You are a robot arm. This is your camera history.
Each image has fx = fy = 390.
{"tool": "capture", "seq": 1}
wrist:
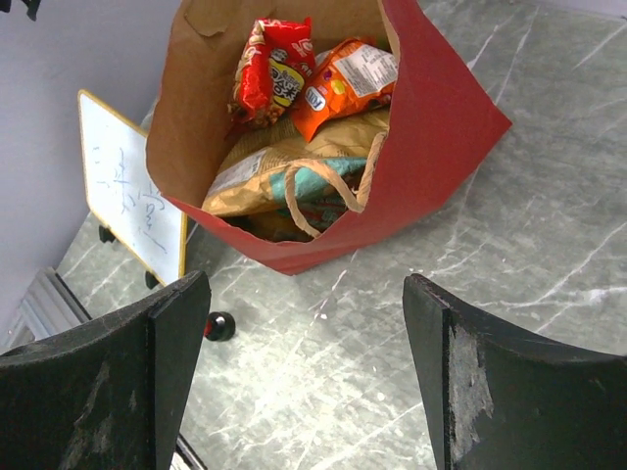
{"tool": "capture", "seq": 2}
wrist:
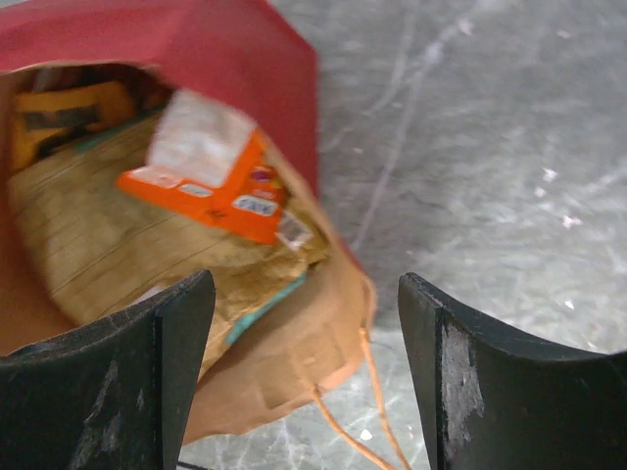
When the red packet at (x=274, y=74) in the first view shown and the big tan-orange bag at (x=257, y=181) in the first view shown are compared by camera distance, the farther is the red packet.
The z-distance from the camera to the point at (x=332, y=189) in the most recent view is 378 mm.
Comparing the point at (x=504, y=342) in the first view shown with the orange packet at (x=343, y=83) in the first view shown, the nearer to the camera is the point at (x=504, y=342) in the first view shown.
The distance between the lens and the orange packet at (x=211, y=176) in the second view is 281 mm.
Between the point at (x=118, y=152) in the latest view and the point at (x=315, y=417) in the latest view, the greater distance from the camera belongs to the point at (x=315, y=417) in the latest view.
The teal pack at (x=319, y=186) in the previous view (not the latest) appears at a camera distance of 301 mm.
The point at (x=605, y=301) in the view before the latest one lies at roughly 359 mm from the camera.
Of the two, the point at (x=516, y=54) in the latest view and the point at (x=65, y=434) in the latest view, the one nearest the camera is the point at (x=65, y=434) in the latest view.
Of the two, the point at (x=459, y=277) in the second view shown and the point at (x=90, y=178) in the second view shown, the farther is the point at (x=459, y=277) in the second view shown.
